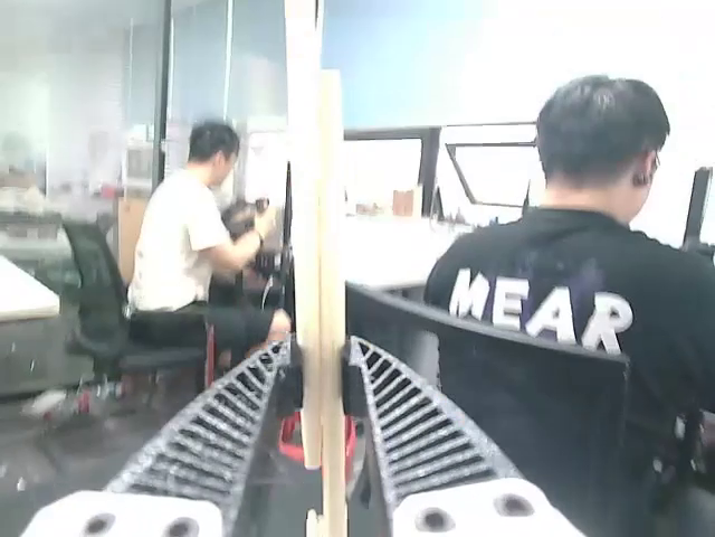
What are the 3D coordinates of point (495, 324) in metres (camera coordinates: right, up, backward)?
(0.194, -0.086, -0.682)

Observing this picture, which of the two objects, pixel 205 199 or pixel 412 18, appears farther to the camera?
pixel 412 18

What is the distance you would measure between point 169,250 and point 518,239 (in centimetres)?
128.2

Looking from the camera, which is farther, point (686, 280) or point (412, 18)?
point (412, 18)

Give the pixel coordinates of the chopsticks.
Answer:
(314, 201)

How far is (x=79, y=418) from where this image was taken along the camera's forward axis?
1.876m

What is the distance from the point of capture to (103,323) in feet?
5.430

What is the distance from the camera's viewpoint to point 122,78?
2.784 m

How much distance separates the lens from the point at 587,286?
0.616 meters

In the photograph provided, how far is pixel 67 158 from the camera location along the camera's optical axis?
2688 millimetres

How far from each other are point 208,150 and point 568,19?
68.64 inches

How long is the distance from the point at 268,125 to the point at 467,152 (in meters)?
1.422

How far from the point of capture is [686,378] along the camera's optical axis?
0.580m

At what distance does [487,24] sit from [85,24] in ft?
6.890

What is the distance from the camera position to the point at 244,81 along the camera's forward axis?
313.8 centimetres

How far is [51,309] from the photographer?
1.163m

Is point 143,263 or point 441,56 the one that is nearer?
point 143,263

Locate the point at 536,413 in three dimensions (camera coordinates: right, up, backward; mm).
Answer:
(218, -179, -598)
